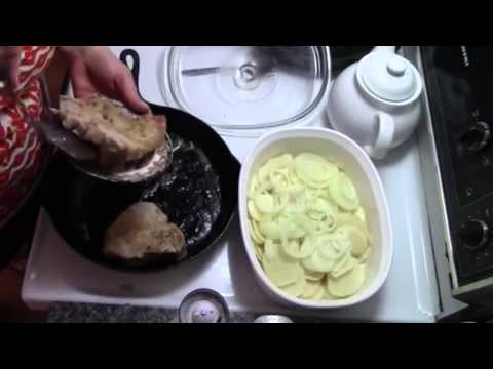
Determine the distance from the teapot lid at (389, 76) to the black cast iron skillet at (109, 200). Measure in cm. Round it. 40 centimeters.
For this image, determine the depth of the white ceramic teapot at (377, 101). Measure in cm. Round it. 100 centimeters.
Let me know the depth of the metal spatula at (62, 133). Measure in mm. 876 millimeters.
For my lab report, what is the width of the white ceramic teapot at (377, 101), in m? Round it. 0.13 meters.
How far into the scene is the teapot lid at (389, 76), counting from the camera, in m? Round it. 1.01 meters.
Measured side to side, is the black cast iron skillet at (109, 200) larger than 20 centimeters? Yep.
